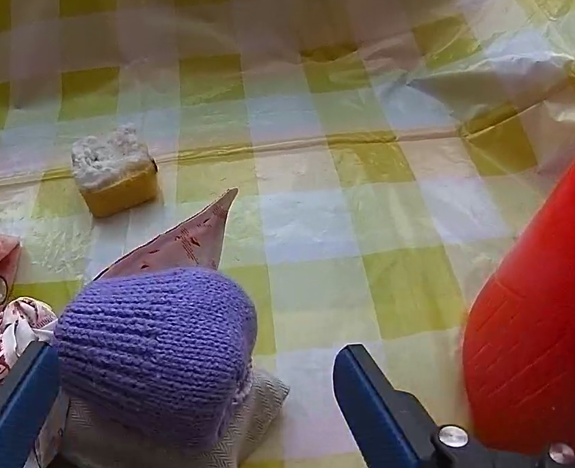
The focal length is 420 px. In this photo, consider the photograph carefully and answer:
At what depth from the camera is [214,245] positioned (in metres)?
0.19

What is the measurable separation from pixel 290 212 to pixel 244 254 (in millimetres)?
42

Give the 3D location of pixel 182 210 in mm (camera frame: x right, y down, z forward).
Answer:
(-68, -15, 269)

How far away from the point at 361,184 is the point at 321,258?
0.224 ft

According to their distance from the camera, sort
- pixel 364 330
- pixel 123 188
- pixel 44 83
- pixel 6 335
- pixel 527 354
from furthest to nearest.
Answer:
pixel 44 83 > pixel 123 188 > pixel 364 330 > pixel 527 354 > pixel 6 335

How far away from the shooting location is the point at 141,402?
11.1cm

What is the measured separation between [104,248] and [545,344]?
0.24 metres

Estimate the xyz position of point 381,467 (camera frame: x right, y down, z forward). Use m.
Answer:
(0.023, 0.050, 0.081)

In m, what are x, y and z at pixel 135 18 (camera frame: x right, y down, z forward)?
(-0.132, -0.202, 0.336)

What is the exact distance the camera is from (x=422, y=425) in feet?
0.27

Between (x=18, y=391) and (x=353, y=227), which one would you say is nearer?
(x=18, y=391)

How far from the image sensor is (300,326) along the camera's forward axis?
0.724 ft

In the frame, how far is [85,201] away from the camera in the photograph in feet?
0.83

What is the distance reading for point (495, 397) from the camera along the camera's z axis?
165mm

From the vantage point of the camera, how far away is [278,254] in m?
0.25

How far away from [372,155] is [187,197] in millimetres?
137

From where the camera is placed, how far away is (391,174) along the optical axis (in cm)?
29.1

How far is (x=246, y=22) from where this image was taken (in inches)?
14.05

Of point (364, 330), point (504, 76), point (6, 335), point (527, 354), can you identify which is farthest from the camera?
point (504, 76)

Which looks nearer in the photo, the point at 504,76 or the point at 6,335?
the point at 6,335

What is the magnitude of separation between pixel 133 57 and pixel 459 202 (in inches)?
11.92

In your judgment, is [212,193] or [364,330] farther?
[212,193]

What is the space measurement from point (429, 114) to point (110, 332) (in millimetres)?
304
